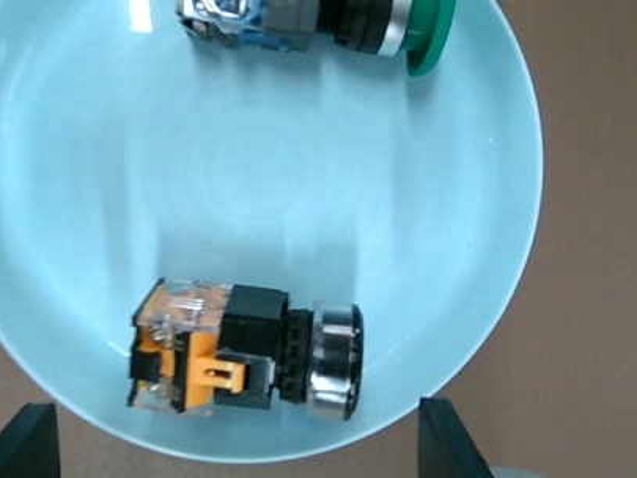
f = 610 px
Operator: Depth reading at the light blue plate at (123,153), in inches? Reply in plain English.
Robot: About 7.8 in.
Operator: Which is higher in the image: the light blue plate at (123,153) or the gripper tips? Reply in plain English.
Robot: In the image, the light blue plate at (123,153) appears higher than the gripper tips.
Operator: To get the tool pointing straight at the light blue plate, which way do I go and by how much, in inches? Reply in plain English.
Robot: Translate 1.6 in left and 2.7 in up.
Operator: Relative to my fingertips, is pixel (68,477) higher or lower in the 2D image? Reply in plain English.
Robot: Pixel (68,477) is lower in the 2D image.
